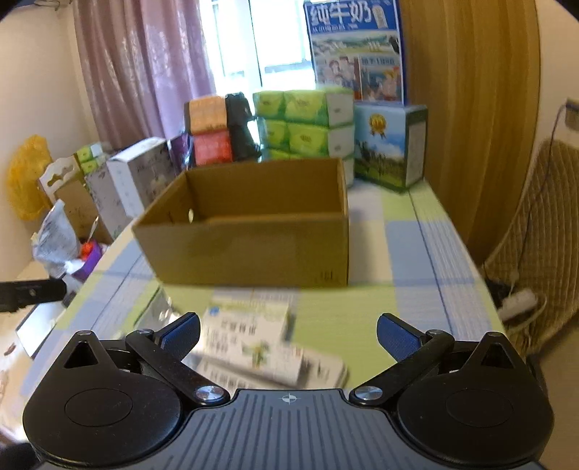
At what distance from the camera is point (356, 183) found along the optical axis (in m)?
0.674

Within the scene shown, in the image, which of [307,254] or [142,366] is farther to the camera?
[307,254]

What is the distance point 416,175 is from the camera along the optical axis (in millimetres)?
614

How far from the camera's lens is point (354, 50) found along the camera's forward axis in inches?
19.01

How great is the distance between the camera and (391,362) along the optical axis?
301 mm

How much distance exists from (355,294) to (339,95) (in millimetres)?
401

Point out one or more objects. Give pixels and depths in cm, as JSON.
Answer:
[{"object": "smaller blue-green box", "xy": [391, 145], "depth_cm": 54.9}, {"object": "open brown cardboard box", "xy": [253, 250], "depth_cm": 37.7}]

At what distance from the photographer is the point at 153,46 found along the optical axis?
1125 mm

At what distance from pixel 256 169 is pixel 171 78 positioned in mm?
1321

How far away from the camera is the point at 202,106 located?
0.582m

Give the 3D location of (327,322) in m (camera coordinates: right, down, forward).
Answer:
(0.054, 0.102, 0.367)

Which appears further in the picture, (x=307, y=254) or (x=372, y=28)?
(x=372, y=28)

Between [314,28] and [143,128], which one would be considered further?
[143,128]

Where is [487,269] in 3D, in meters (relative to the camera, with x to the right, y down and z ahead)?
(0.723, 0.074, 0.788)

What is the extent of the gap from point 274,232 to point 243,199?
246 mm

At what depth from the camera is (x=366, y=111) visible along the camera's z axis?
1.799 feet

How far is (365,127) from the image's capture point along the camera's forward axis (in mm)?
577

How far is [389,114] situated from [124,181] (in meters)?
0.657
